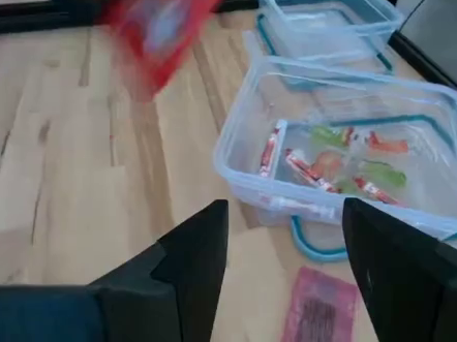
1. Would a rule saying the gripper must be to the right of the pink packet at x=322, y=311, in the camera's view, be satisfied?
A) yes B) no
B
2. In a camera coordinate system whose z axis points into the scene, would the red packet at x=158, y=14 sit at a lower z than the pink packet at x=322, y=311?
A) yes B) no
A
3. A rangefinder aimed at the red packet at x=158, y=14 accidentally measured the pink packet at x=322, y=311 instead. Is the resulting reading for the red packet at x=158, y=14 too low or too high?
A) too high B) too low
A
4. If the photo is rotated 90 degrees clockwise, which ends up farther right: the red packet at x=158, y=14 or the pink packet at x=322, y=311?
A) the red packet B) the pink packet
A
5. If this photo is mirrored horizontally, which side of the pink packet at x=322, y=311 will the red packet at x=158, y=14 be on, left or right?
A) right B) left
A
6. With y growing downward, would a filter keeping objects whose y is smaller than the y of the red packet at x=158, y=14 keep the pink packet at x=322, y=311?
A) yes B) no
B
